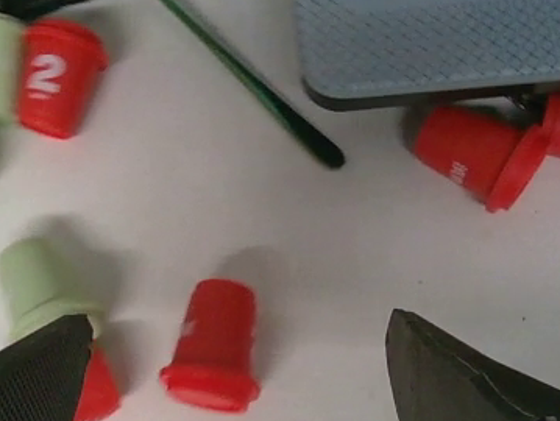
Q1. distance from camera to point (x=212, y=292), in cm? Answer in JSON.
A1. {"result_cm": 22.1}

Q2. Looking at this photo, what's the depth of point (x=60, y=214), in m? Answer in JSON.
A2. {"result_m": 0.255}

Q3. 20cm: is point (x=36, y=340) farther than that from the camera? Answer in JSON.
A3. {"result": false}

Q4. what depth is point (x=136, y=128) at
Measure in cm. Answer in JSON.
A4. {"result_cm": 26.9}

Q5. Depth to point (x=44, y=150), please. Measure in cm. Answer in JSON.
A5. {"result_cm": 26.5}

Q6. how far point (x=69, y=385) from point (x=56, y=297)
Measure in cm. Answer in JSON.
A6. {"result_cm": 8.9}

